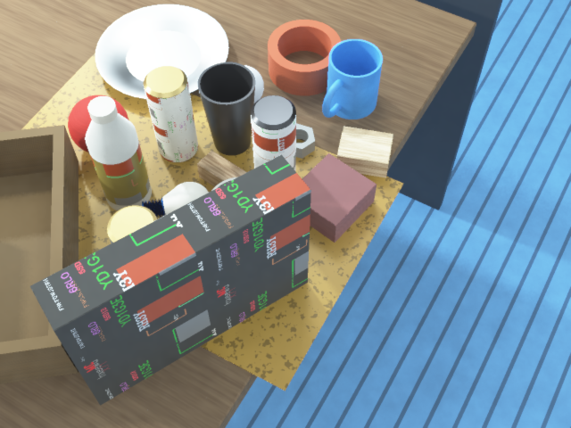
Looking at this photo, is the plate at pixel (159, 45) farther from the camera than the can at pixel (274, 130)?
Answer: yep
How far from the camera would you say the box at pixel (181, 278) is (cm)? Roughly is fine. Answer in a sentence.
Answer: The distance between the lens and the box at pixel (181, 278) is 72 cm.
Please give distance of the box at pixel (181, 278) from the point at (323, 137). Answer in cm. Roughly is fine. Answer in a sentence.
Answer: distance from the box at pixel (181, 278) to the point at (323, 137) is roughly 38 cm
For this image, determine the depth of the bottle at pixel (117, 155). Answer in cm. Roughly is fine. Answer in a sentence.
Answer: The estimated depth of the bottle at pixel (117, 155) from the camera is 86 cm.
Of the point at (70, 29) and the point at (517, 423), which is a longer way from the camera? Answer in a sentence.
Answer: Measured from the camera, the farther of the point at (70, 29) and the point at (517, 423) is the point at (517, 423).
